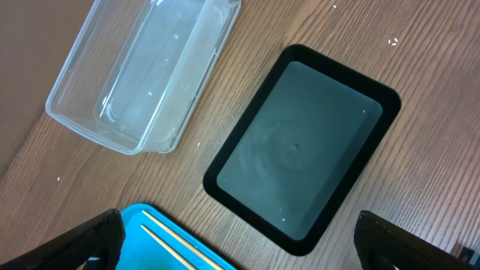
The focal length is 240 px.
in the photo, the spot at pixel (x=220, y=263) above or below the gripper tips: below
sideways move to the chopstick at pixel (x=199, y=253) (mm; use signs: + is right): -64
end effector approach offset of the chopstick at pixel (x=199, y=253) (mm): 202
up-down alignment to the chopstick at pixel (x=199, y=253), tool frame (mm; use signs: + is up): -265
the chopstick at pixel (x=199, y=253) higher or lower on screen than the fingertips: lower
